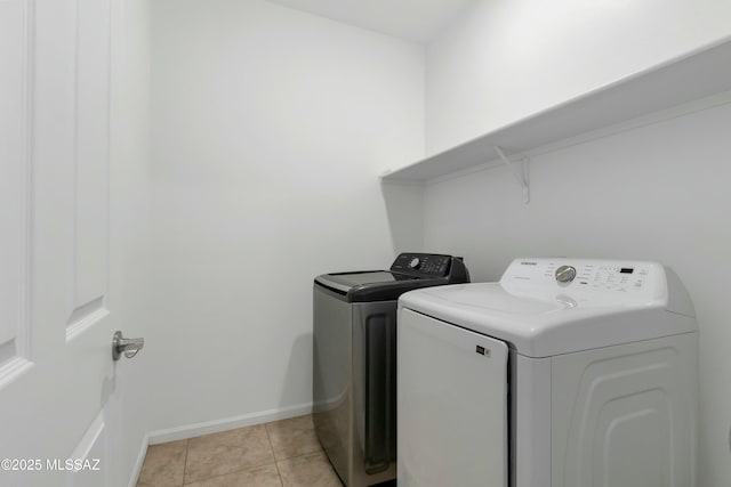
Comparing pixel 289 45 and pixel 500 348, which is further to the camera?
pixel 289 45

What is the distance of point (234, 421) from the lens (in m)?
1.86

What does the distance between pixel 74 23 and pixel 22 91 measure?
280 mm

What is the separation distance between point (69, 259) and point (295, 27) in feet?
6.74

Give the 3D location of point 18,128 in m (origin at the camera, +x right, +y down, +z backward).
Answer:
(-0.45, -0.15, -0.41)

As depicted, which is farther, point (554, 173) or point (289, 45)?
point (289, 45)

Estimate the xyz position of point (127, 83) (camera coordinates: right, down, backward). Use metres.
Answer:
(-0.91, -0.61, -1.21)

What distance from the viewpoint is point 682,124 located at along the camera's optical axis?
3.50 ft

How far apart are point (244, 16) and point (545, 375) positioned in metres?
2.36

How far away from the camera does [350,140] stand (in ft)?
7.16

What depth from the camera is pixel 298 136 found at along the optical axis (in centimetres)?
204

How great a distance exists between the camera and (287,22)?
6.63 ft

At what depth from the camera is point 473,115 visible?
198 centimetres

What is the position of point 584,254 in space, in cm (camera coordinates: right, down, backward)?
(93, 5, -134)

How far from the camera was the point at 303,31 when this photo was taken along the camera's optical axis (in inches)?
81.0

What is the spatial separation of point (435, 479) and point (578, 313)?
665 mm

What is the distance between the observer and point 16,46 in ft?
1.33

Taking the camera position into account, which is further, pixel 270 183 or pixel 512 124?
pixel 270 183

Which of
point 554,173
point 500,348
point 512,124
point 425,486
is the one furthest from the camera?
point 554,173

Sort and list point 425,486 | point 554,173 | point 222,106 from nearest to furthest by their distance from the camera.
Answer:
point 425,486
point 554,173
point 222,106

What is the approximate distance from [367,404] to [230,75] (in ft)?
6.40

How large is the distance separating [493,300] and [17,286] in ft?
3.54

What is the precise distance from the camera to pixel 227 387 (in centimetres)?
186
